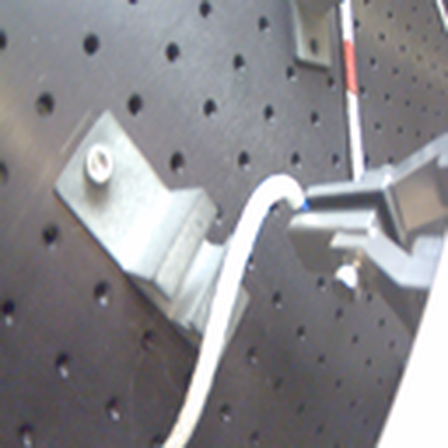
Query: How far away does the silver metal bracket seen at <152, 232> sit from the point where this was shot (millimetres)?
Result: Depth: 130mm.
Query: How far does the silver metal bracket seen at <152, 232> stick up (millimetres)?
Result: It stands 28mm high.
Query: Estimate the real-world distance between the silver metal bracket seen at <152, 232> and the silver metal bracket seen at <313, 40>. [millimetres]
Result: Approximately 127mm.
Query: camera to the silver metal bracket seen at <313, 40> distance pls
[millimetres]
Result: About 193mm.
